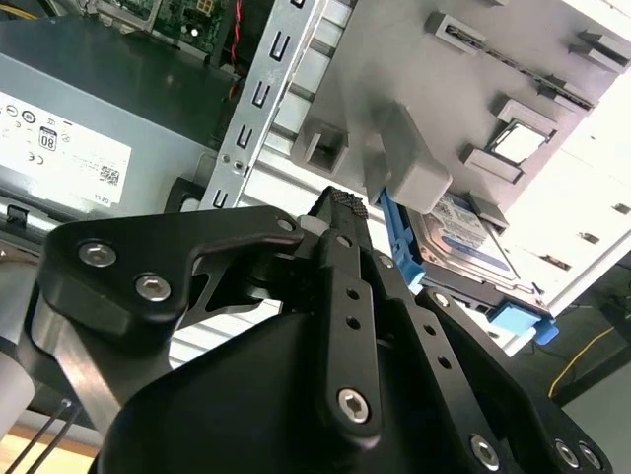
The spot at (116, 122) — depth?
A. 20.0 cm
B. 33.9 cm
A
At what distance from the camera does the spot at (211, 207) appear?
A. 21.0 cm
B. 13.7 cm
A
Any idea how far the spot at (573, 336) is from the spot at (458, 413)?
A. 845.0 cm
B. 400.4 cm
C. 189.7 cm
C
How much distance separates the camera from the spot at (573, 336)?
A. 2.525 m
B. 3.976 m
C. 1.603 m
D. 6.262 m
C
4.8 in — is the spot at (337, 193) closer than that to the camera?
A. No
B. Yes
A
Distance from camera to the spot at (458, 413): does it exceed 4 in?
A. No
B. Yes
A
